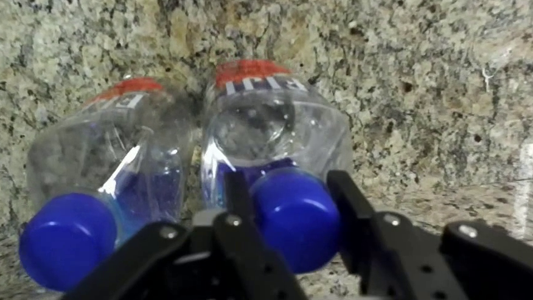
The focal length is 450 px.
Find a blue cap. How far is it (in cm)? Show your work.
Position in the image: (69, 235)
Opposite edges: (28, 274), (105, 204)
Apparent size = sqrt((105 - 28)**2 + (274 - 204)**2) = 104 px
Actual size ~ 3.4 cm
Distance = focal length * actual size / apparent size = 450 * 3.4 / 104 = 14.7 cm
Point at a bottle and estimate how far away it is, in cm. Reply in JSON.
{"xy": [110, 157], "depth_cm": 18.5}
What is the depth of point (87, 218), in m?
0.147
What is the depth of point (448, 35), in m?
0.291
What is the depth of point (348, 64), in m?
0.299
